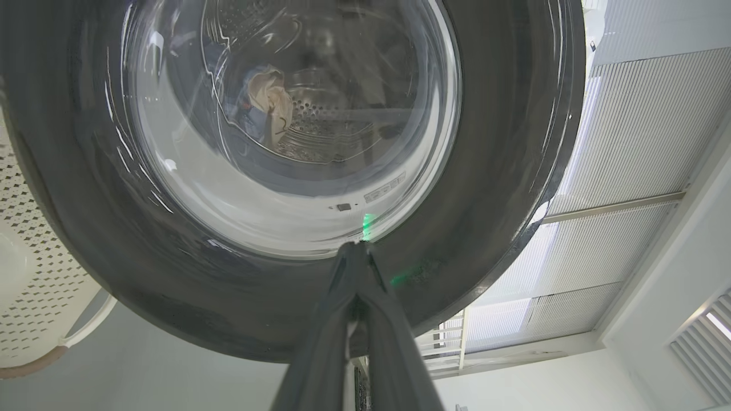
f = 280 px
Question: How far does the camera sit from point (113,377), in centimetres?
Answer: I'd say 46.0 cm.

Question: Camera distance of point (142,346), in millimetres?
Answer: Point (142,346) sits about 530 mm away.

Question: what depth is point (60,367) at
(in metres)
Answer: Its depth is about 0.385 m.

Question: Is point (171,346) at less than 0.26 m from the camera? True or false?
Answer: False

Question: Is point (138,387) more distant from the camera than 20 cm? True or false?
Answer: True

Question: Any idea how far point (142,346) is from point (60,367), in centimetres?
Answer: Around 15.0 cm, point to point.

